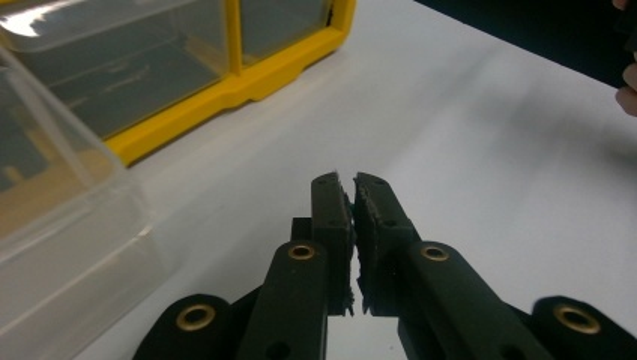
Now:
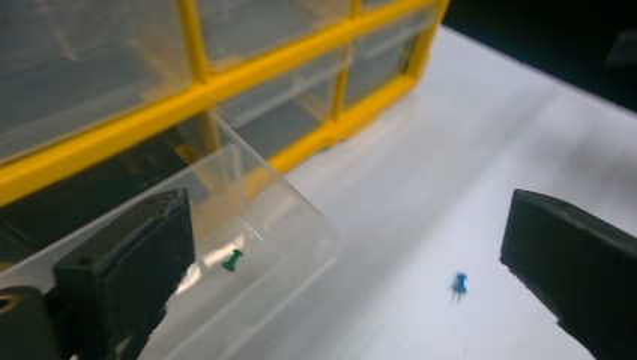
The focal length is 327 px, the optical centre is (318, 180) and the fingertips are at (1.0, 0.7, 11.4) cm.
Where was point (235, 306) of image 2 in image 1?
out of view
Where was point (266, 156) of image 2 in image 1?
[141, 113]
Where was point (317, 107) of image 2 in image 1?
[215, 59]
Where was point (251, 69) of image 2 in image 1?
out of view
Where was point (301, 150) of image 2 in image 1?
[191, 108]
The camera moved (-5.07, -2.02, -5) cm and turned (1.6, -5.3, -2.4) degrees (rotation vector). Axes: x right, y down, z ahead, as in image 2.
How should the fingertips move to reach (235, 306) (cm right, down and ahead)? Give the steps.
In image 1: out of view, so can't triangulate
Depth by eye ≈ 12.1 cm
Right of the camera = (x - centre x) × depth / focal length = (235 - 318) × 12.1 / 327 = -3.1 cm
Down from the camera = (y - centre y) × depth / focal length = (306 - 180) × 12.1 / 327 = 4.7 cm
Offset = (right, down, depth) - fingertips = (-3.1, 4.7, 12.1) - (1.0, 0.7, 11.4) = (-4.1, 4.0, 0.7) cm
Between the fingers? no
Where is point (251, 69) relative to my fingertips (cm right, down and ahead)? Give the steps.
In image 1: out of view, so can't triangulate
Depth by eye ≈ 18.7 cm
Right of the camera = (x - centre x) × depth / focal length = (251 - 318) × 18.7 / 327 = -3.8 cm
Down from the camera = (y - centre y) × depth / focal length = (69 - 180) × 18.7 / 327 = -6.3 cm
Offset = (right, down, depth) - fingertips = (-3.8, -6.3, 18.7) - (1.0, 0.7, 11.4) = (-4.8, -7.0, 7.3) cm
Between the fingers? no
